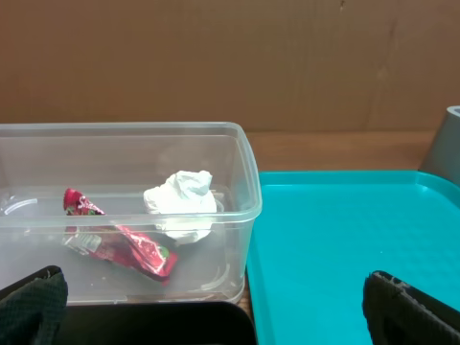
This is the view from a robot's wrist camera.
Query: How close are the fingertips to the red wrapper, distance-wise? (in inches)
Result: 6.4 inches
